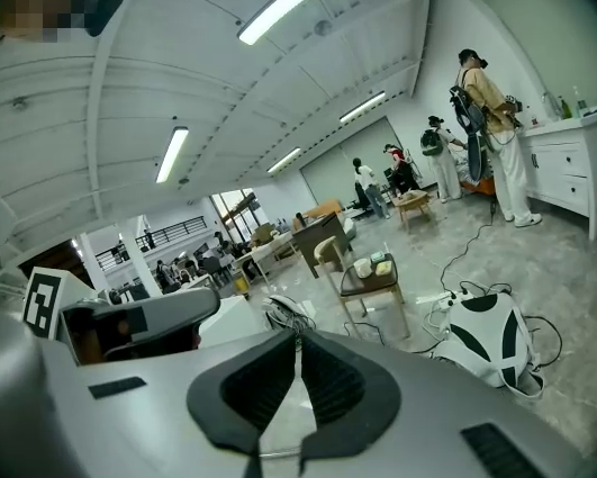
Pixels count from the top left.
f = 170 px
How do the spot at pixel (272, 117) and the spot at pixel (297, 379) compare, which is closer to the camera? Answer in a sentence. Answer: Of the spot at pixel (297, 379) and the spot at pixel (272, 117), the one nearer the lens is the spot at pixel (297, 379).
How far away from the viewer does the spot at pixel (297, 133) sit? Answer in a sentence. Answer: From the lens, the spot at pixel (297, 133) is about 3.80m away.
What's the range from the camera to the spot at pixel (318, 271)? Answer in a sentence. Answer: From the viewpoint of this photo, the spot at pixel (318, 271) is 2.51m away.
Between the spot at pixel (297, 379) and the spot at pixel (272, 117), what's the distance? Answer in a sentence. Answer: The straight-line distance between the spot at pixel (297, 379) and the spot at pixel (272, 117) is 3.85m.
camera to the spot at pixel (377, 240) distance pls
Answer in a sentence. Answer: From where the picture was taken, the spot at pixel (377, 240) is about 2.67m away.
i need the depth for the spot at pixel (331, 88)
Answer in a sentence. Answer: The z-distance from the camera to the spot at pixel (331, 88) is 2.67m.
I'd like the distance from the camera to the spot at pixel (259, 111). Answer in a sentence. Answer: The camera is separated from the spot at pixel (259, 111) by 2.54m.
